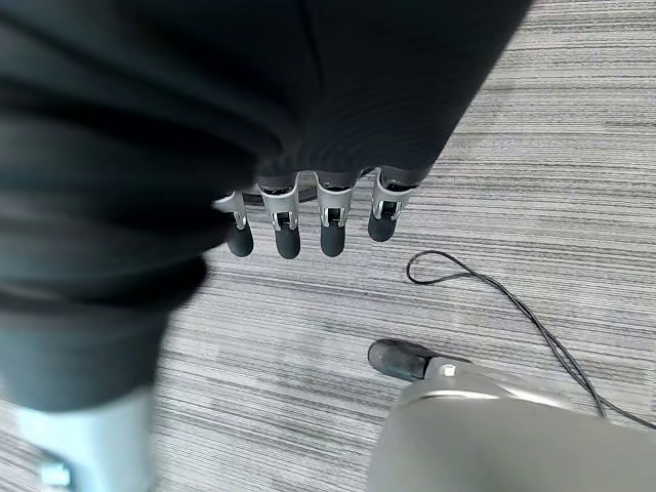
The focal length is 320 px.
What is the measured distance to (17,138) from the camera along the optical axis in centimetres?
6.1

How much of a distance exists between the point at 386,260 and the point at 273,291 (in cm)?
24.2

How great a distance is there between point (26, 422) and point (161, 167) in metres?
0.13

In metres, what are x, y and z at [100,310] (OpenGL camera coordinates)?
(-0.062, -0.014, -0.096)

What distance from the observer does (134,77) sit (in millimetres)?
47

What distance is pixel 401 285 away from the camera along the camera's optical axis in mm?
618

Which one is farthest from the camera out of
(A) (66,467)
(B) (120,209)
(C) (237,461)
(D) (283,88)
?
(C) (237,461)

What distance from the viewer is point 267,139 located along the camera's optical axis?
0.07 metres

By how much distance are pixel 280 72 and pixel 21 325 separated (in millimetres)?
99

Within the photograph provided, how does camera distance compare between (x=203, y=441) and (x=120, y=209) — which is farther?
(x=203, y=441)

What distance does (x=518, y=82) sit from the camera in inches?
24.40

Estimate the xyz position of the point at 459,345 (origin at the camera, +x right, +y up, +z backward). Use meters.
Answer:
(0.266, -0.152, -0.585)

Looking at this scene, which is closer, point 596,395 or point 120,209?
point 120,209

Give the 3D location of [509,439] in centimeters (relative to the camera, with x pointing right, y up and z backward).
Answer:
(12.7, -11.4, -20.8)

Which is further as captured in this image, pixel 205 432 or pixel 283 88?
pixel 205 432

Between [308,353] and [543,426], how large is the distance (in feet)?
1.52

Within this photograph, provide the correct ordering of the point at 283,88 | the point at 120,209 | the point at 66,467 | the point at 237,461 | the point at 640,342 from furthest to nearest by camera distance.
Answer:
1. the point at 237,461
2. the point at 640,342
3. the point at 66,467
4. the point at 120,209
5. the point at 283,88

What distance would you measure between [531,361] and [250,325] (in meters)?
0.53

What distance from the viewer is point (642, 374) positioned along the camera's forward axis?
518mm

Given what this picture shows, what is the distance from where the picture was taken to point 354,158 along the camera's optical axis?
0.08m

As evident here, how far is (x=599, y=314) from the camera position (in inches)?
21.36

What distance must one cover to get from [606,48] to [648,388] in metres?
0.60

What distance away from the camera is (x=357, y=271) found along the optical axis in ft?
2.09
